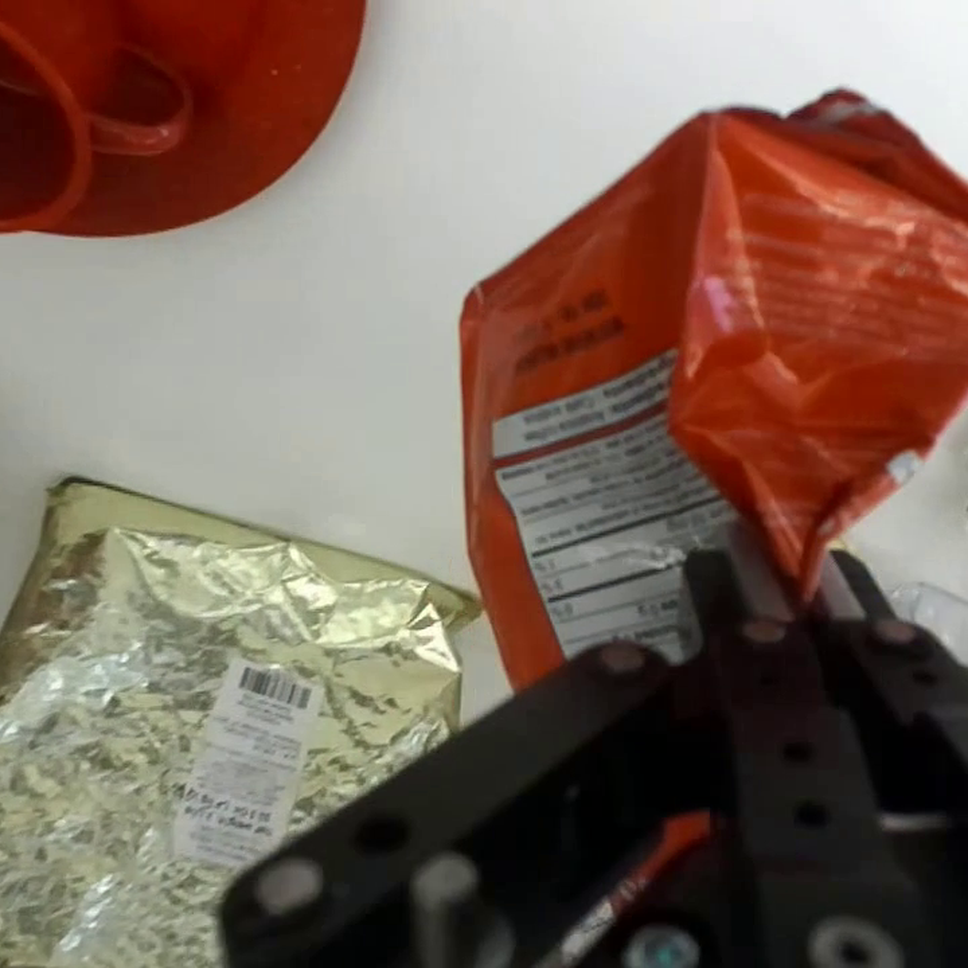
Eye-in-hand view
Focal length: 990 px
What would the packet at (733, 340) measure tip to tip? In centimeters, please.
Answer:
10.0 centimeters.
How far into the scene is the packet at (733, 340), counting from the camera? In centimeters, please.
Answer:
13.4 centimeters.
